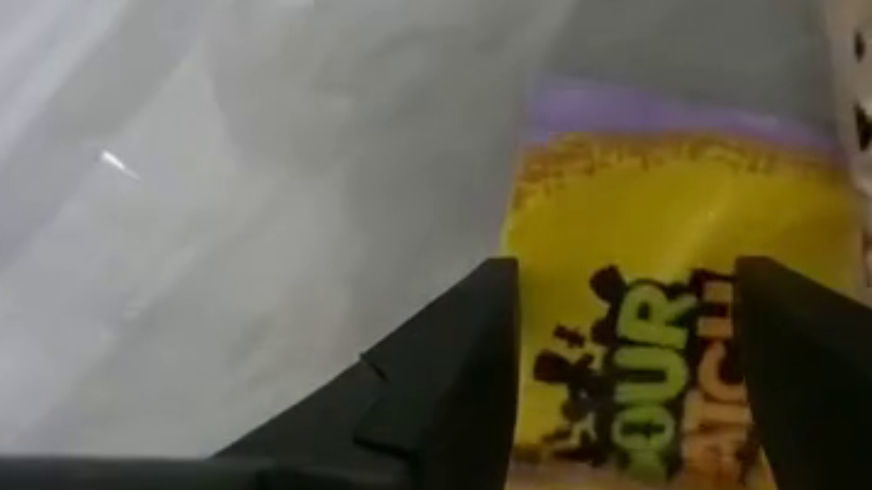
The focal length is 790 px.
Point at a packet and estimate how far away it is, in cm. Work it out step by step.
Position in the image: (671, 188)
Opposite edges: (632, 477), (709, 109)
Span in pixels = sqrt((709 - 632)^2 + (477 - 109)^2) = 376 px
Actual span ≈ 5.1 cm
Distance = focal length * actual span / span in pixels = 790 * 5.1 / 376 = 10.7 cm
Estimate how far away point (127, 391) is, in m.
0.126
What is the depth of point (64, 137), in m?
0.107
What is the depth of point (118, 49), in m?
0.102
